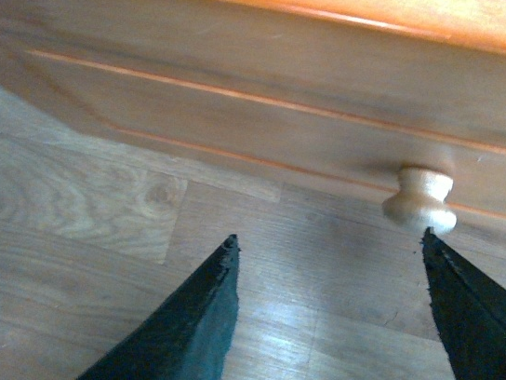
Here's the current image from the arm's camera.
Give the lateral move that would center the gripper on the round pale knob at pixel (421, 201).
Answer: 3.2 centimeters to the right
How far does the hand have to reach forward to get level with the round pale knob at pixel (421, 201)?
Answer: 1.9 centimeters
